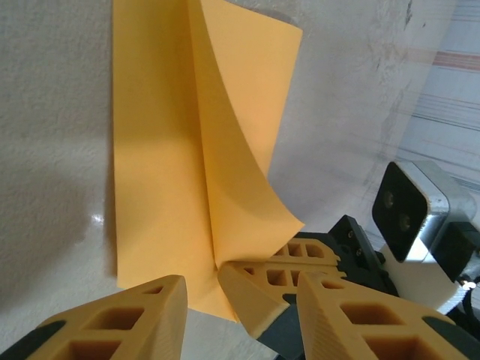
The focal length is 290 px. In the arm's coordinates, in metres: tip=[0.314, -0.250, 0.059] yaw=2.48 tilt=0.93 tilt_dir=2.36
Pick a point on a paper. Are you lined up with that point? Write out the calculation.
Paper: at (199, 97)
Going straight down, the gripper lands at: (153, 230)
Error right in the picture ≈ 0.023 m
Error up in the picture ≈ 0.049 m
Picture right, in the arm's axes = (cos(yaw), sin(yaw)) = (cos(2.48), sin(2.48)) = (-0.789, 0.614)
Picture up, in the arm's axes = (-sin(yaw), cos(yaw)) = (-0.614, -0.789)
Move = error right × picture right + error up × picture up = 0.023 × (-0.789, 0.614) + 0.049 × (-0.614, -0.789) = (-0.048, -0.025) m
Target = tip + move = (0.314, -0.250) + (-0.048, -0.025) = (0.266, -0.275) m
Distance to move = √((-0.048)² + (-0.025)²) = 0.054 m
Lined up (within 0.02 m)? 0.054 ≥ 0.02, so no
